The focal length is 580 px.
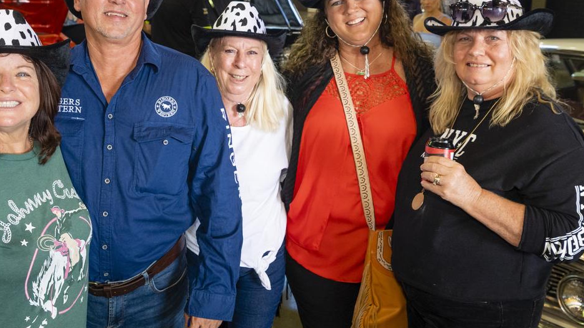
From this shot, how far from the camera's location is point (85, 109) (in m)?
1.86

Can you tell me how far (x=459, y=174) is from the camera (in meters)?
1.75

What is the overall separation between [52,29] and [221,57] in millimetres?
6636

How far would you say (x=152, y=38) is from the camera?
6767 mm

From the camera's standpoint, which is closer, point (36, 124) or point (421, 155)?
point (36, 124)

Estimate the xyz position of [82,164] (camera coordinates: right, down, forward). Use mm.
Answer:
(-664, 3, 1839)

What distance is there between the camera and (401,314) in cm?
222

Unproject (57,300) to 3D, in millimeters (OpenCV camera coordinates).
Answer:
(-658, 385, 1633)

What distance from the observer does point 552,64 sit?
4154mm

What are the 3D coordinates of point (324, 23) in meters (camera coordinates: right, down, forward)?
(0.14, -0.62, 2.55)

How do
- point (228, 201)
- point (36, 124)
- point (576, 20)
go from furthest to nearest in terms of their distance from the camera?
point (576, 20)
point (228, 201)
point (36, 124)

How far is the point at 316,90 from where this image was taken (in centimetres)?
243

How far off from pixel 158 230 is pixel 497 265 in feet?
3.58

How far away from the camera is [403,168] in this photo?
2.11 metres

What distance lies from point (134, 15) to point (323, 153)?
0.90 metres

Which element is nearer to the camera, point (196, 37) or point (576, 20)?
point (196, 37)

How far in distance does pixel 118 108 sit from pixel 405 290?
1165mm

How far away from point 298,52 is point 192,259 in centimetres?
103

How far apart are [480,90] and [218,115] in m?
0.88

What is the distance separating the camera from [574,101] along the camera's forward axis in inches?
156

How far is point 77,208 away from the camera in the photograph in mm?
1714

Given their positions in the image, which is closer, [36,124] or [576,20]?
[36,124]

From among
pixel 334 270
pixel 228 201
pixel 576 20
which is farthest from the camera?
pixel 576 20
